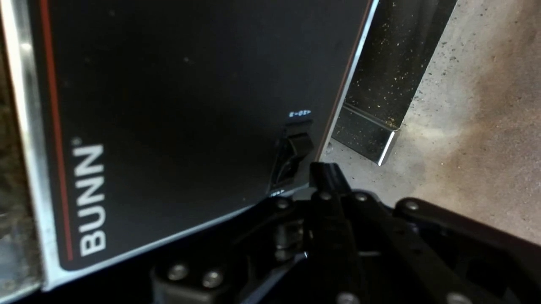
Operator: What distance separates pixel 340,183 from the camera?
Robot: 14.4 cm.
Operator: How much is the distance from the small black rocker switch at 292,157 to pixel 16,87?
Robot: 11.6 cm.
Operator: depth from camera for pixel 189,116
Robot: 11.6 cm.
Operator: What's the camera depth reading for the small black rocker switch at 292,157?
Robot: 16.4 cm.
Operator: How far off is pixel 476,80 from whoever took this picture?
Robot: 23.5 cm.
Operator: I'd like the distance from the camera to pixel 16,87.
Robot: 7.8 cm.
